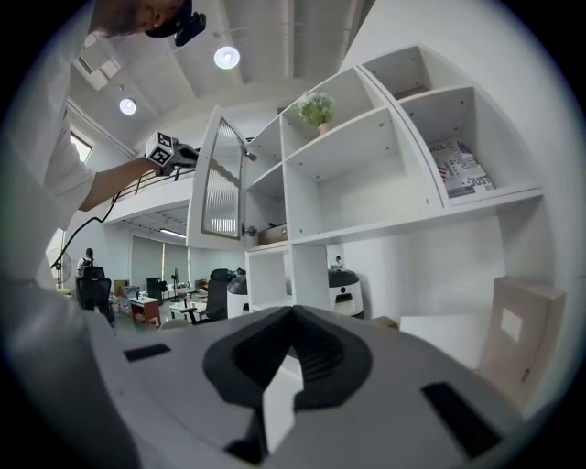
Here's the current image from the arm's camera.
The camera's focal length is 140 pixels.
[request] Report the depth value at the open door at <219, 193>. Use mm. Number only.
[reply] 518
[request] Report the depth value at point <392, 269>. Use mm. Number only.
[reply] 886
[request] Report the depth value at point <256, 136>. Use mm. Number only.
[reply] 668
